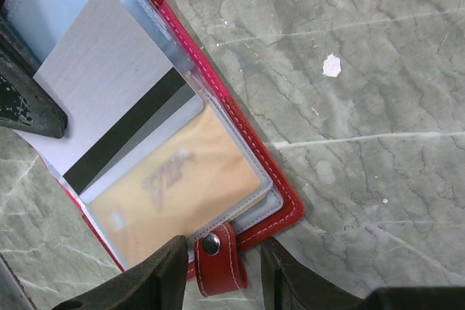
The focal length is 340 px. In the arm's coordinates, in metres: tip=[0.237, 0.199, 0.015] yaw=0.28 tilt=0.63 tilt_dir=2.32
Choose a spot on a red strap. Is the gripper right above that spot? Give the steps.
Red strap: pixel (222, 273)
Spot straight below the gripper: (229, 239)
Gap right in the image ≈ 0.000 m
Gap up in the image ≈ -0.012 m
Image right, in the arm's axes = (cos(yaw), sin(yaw)) = (cos(0.28), sin(0.28)) = (0.961, 0.276)
Image up, in the arm's axes = (-sin(yaw), cos(yaw)) = (-0.276, 0.961)
Move = gap right × image right + gap up × image up = 0.000 × (0.961, 0.276) + (-0.012) × (-0.276, 0.961) = (0.003, -0.012) m
Target = tip + move = (0.237, 0.199) + (0.003, -0.012) = (0.240, 0.187) m
Distance to move = √(0.003² + (-0.012)²) = 0.012 m
Lined up (within 0.02 m)? 0.012 < 0.02, so yes
